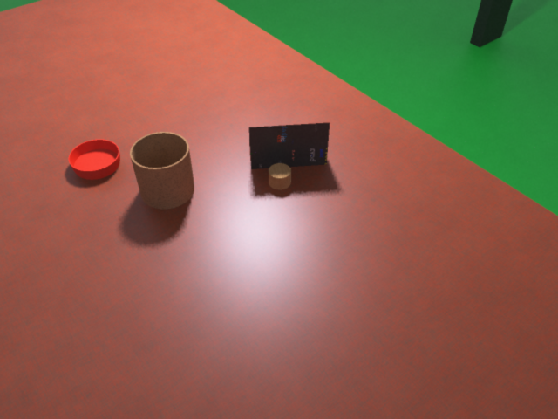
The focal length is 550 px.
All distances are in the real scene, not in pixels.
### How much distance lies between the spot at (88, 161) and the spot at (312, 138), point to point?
approx. 389 millimetres

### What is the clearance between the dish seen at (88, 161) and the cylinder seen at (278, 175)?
approx. 259 millimetres

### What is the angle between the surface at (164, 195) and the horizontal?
approx. 89 deg

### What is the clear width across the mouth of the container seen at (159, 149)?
approx. 84 millimetres

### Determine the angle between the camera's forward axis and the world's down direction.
approx. 44 deg

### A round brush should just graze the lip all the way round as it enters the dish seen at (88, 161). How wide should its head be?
approx. 81 millimetres

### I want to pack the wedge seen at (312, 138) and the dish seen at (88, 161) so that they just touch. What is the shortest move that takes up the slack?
approx. 223 millimetres

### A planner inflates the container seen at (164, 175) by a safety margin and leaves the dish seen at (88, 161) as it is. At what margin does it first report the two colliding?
approx. 60 millimetres

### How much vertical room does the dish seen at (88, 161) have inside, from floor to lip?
approx. 18 millimetres

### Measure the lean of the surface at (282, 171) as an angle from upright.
approx. 90 deg

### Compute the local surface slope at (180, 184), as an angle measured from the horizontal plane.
approx. 89 deg

